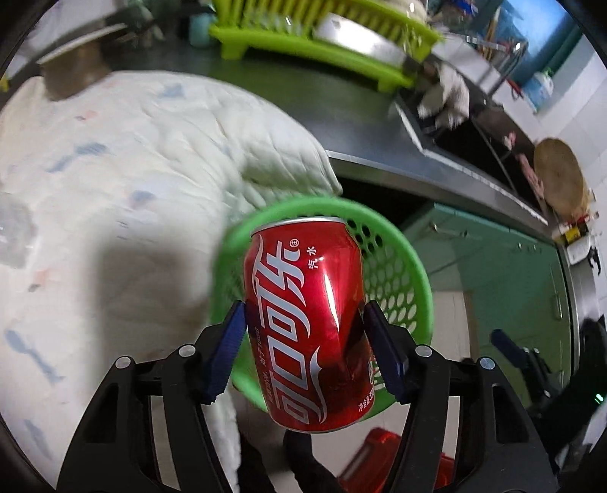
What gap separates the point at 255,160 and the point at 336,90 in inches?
8.51

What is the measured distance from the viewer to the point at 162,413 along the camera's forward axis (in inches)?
3.90

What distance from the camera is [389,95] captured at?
380mm

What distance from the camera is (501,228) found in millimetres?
424

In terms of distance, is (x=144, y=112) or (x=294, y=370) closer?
(x=294, y=370)

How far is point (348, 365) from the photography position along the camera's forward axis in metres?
0.092

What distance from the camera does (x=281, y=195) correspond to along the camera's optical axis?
0.948 ft

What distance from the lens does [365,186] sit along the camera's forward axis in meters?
0.332

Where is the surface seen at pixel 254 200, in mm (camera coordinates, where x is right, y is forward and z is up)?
(-61, 271, 53)

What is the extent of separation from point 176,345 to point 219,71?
0.369 m

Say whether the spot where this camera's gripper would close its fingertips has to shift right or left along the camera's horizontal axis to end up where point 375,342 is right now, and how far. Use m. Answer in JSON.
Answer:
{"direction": "right", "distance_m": 0.031}

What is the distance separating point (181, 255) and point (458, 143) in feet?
1.794

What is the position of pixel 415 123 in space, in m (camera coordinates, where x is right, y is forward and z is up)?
(0.201, 0.353, 0.223)

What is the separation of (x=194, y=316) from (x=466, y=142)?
629 millimetres

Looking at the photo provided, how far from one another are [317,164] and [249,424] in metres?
0.903

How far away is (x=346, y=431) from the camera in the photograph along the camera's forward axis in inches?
29.78

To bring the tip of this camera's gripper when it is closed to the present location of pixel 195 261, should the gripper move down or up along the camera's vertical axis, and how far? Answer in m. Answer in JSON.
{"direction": "up", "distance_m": 0.023}

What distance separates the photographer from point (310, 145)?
23.5cm

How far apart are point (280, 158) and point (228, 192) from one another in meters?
0.067

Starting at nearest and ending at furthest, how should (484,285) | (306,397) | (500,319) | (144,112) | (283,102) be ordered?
(306,397) → (144,112) → (283,102) → (500,319) → (484,285)

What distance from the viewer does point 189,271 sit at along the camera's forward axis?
147mm

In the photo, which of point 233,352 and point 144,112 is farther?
point 144,112

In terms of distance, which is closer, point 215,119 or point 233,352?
point 233,352

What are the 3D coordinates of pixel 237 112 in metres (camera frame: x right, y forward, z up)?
(-0.073, 0.214, 0.141)

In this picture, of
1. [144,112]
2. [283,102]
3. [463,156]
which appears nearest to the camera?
[144,112]

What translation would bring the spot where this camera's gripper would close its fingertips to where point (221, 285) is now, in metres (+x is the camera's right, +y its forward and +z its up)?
(-0.082, 0.086, -0.005)

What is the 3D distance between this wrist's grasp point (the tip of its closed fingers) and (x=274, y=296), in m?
0.039
